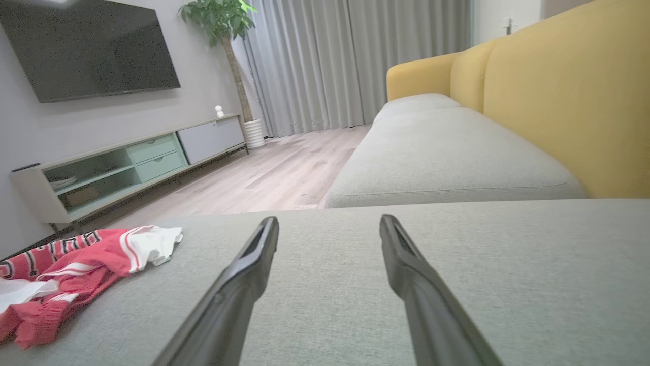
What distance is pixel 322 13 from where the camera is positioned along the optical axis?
122.64 inches

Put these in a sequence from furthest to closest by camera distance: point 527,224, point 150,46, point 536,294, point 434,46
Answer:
point 434,46 → point 150,46 → point 527,224 → point 536,294

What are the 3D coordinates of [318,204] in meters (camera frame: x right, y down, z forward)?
(-0.040, 0.004, 1.382)

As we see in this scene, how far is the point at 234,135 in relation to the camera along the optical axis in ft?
9.311

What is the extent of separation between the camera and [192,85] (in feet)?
8.985

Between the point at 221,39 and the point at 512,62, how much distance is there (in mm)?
3152

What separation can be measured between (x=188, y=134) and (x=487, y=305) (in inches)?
100.34

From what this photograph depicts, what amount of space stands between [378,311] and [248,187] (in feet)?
5.855

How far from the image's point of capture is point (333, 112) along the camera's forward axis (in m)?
3.600

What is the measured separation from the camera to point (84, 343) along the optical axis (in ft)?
0.847

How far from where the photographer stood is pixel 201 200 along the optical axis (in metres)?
1.811

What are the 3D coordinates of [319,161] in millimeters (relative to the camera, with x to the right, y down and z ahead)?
(-50, -367, 2186)

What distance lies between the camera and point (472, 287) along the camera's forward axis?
226 millimetres

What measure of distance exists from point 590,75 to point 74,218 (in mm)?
2335

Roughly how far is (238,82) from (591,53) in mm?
3310

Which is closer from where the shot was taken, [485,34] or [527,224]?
[527,224]

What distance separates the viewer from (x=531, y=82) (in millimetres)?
752

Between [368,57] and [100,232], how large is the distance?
348.9cm

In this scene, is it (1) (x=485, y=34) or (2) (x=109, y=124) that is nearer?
(2) (x=109, y=124)

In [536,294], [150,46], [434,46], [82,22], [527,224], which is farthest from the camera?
[434,46]

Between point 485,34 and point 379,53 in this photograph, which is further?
point 379,53

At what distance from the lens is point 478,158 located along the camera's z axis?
57.9 cm

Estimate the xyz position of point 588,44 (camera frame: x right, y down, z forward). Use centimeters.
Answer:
(54.8, -33.1, 48.4)
